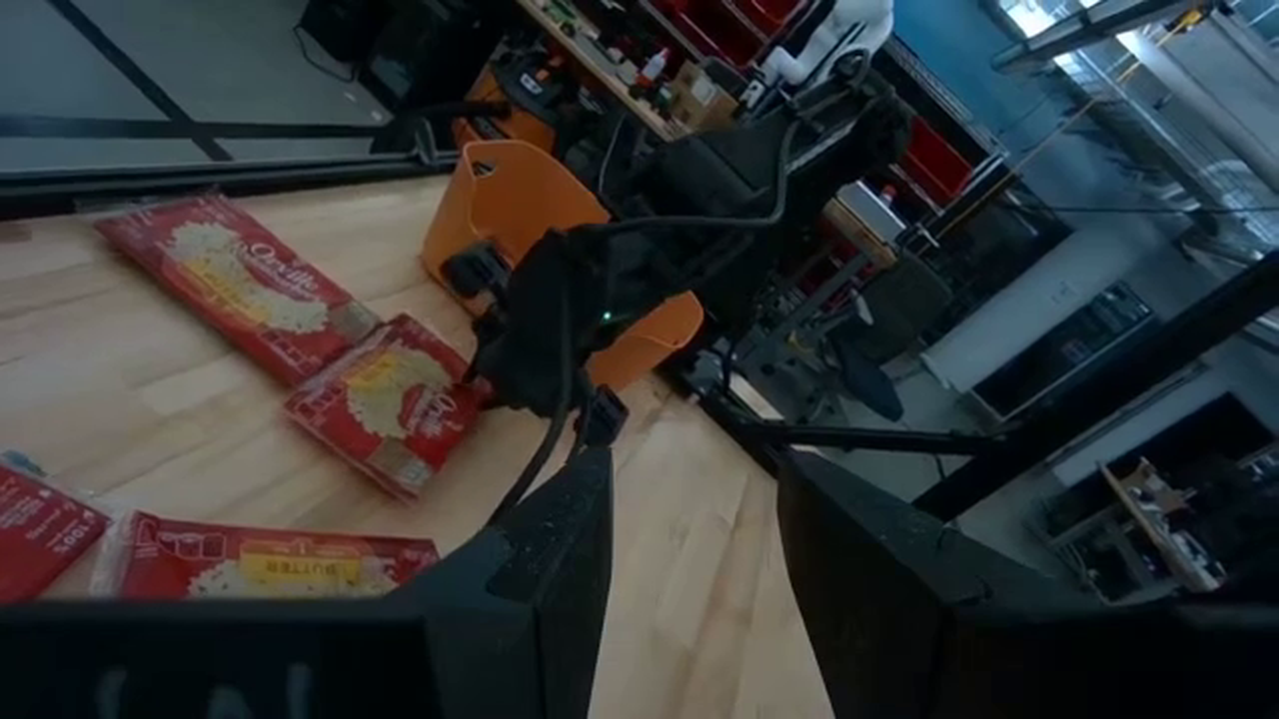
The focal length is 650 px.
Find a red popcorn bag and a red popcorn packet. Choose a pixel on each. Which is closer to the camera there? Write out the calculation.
Red popcorn bag: at (170, 560), depth ≈ 31.0 cm
Red popcorn packet: at (290, 318), depth ≈ 45.4 cm
Depths: 31.0 < 45.4
Answer: red popcorn bag
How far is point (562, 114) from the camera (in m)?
2.881
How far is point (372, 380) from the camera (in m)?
0.471
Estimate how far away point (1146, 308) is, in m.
4.839
